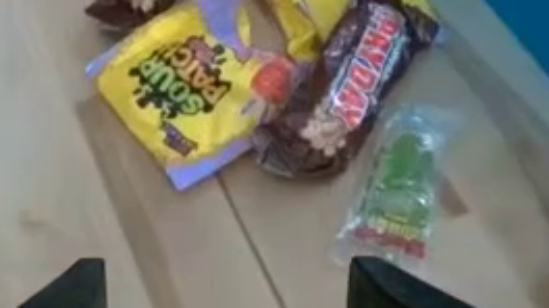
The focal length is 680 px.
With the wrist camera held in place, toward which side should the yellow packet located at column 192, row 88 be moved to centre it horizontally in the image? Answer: right
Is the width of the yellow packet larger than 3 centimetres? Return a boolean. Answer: true
